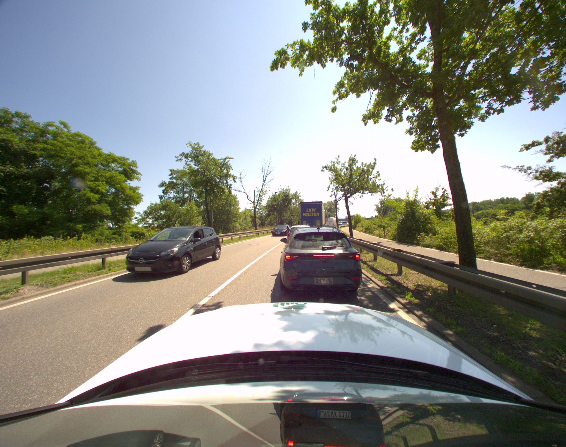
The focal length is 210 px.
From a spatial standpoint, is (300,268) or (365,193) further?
(365,193)

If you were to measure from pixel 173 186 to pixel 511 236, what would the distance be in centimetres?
4515

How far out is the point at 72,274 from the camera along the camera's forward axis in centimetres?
609

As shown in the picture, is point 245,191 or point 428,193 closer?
point 428,193

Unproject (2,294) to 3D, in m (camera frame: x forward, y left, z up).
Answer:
(4.48, 6.01, -1.51)

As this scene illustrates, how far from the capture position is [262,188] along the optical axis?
1132 inches

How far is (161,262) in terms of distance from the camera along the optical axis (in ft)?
21.6

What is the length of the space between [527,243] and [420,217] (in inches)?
248

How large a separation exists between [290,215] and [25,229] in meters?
45.5

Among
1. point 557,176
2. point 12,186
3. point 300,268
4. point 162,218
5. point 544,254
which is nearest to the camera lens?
point 300,268

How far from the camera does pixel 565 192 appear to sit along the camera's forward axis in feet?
30.0

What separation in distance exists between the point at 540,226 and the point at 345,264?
22.5 ft

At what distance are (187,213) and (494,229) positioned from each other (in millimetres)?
26821

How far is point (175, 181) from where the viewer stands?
42.3m

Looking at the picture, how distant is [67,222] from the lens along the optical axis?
1724 centimetres

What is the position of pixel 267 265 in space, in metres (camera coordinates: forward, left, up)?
(7.86, 0.71, -1.59)

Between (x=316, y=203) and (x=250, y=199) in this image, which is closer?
(x=316, y=203)

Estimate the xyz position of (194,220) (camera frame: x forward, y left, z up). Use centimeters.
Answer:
(2569, 1123, 24)

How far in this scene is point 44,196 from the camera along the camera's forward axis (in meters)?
17.0

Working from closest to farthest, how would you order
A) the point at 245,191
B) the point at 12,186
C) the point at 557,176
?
the point at 557,176, the point at 12,186, the point at 245,191

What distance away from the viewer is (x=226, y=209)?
29197 millimetres

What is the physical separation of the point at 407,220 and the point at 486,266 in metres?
6.81

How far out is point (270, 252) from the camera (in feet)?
37.6
